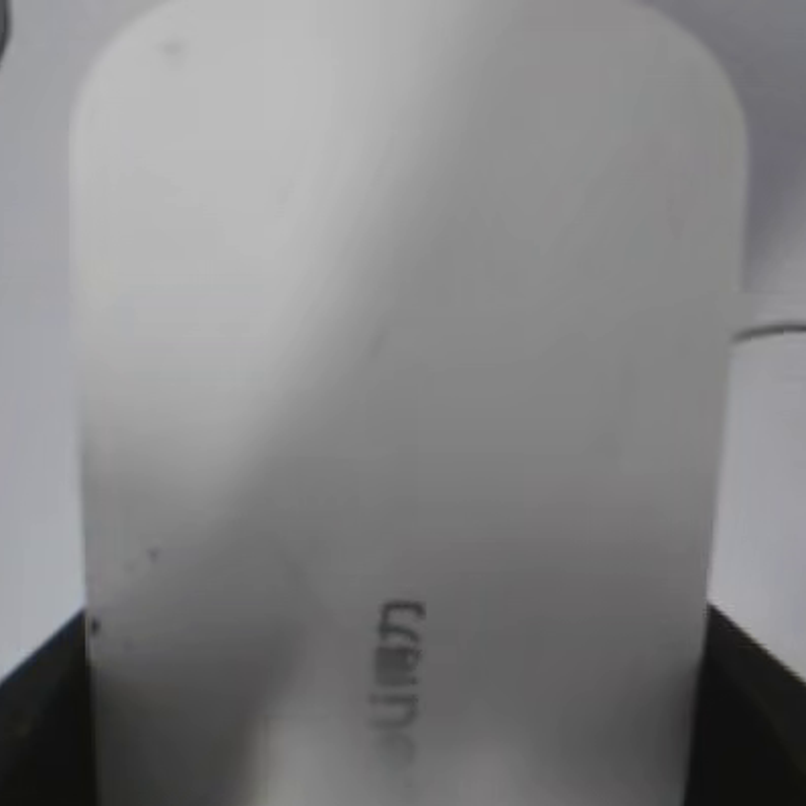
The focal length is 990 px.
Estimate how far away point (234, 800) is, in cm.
10.3
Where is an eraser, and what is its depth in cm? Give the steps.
Pixel: (394, 405)
Edges: (84, 487), (715, 487)
Apparent span = 715 - 84 = 631 px
True span ≈ 6.2 cm
Depth = focal length × true span / apparent span = 990 × 6.2 / 631 = 9.7 cm
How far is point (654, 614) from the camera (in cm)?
10.1
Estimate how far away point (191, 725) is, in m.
0.101
